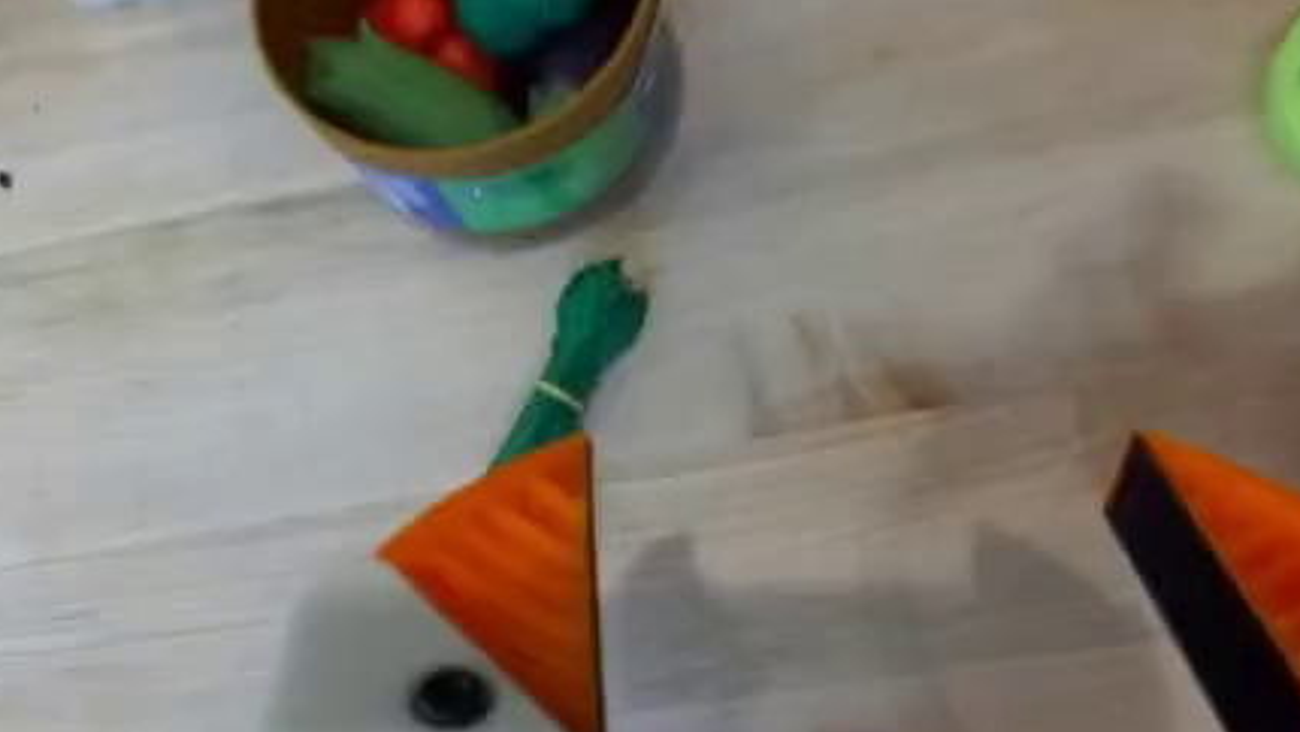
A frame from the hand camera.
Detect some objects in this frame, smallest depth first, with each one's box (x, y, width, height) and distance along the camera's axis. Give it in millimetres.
1. green toy vegetable: [305, 27, 212, 121], 386 mm
2. purple toy eggplant: [526, 12, 100, 103], 386 mm
3. red toy tomato: [429, 30, 70, 61], 399 mm
4. green toy vegetable: [493, 260, 157, 206], 400 mm

